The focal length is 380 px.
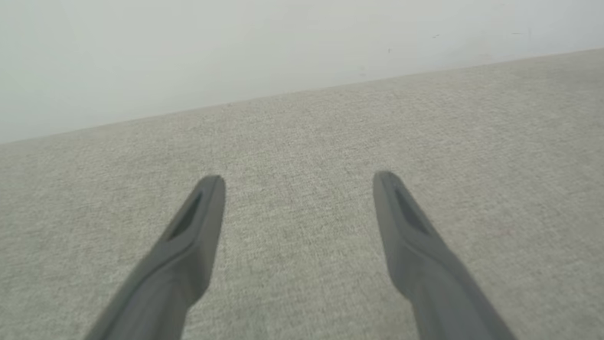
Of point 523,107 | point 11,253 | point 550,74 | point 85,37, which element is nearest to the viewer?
point 11,253

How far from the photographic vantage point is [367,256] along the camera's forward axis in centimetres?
15.8

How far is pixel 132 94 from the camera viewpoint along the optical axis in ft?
1.514

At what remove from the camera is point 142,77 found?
0.454 metres

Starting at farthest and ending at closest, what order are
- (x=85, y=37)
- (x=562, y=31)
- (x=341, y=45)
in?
(x=562, y=31) → (x=341, y=45) → (x=85, y=37)

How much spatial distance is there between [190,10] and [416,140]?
1.064 feet

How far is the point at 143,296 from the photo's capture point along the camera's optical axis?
70 mm

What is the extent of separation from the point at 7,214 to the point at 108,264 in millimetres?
88

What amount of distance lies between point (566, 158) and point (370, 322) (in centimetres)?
15.4

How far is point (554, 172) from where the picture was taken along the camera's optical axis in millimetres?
192

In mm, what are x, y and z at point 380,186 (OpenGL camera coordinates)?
(21, -4, -99)

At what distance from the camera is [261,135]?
10.12 inches

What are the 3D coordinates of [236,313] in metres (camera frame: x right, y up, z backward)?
(-0.024, -0.054, -0.142)

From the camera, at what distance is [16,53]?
40.8cm

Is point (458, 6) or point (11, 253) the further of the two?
point (458, 6)

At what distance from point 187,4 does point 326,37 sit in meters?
0.174

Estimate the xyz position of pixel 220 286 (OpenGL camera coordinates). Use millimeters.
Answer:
(-32, -46, -153)

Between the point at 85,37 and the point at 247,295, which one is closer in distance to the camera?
the point at 247,295

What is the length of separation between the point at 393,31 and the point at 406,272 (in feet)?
1.579

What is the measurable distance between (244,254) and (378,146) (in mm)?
110

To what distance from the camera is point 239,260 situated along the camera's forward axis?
163 millimetres

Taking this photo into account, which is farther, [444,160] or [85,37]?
[85,37]

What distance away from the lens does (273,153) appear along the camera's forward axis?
0.771 ft
